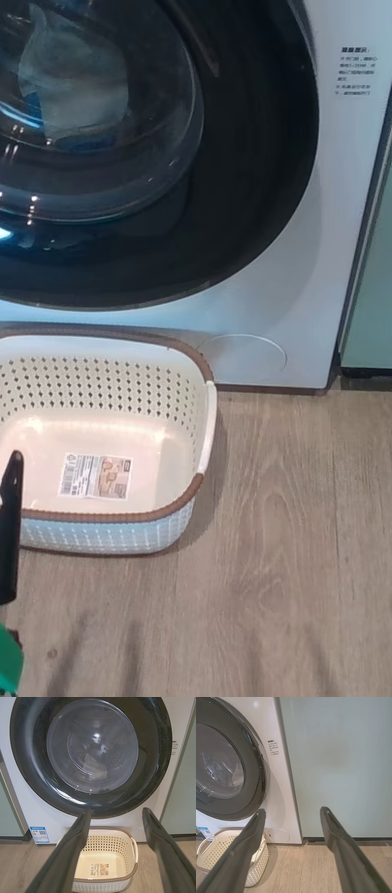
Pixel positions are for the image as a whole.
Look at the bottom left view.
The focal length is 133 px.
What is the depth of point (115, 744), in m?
0.44
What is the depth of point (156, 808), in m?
0.58
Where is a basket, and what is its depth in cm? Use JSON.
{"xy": [107, 844], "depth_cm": 64.6}
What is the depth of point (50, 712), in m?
0.37
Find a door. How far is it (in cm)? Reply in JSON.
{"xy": [155, 751], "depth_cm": 41.4}
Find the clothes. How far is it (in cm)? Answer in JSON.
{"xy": [91, 769], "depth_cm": 48.5}
